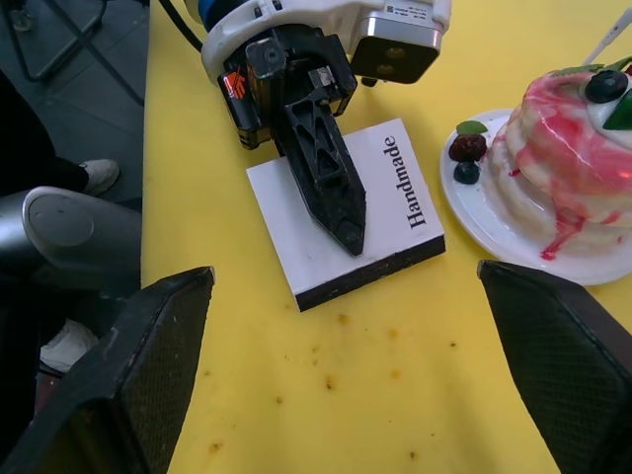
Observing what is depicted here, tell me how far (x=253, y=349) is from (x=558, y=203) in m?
0.15

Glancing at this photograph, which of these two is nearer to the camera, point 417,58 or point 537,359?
point 537,359

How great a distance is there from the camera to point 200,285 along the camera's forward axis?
0.308 ft

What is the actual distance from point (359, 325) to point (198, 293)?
0.11m

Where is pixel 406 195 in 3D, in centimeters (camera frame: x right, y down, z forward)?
(4.6, -2.1, 19.5)

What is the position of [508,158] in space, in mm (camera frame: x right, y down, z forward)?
(96, -39, 190)

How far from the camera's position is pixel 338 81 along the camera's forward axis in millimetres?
168

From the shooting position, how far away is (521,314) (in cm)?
8.4

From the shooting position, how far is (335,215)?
17.5cm

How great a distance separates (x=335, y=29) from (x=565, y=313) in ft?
0.52

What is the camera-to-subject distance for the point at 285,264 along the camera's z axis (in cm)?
18.2

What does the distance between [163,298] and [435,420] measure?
13.9 cm

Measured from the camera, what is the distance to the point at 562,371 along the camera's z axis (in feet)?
0.23

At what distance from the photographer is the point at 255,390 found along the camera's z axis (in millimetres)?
168

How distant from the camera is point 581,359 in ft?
0.21

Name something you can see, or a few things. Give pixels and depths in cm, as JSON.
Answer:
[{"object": "white matchbox", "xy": [383, 217], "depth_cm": 19.0}]

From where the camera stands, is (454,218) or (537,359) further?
(454,218)

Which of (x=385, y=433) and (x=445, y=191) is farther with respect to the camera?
(x=445, y=191)
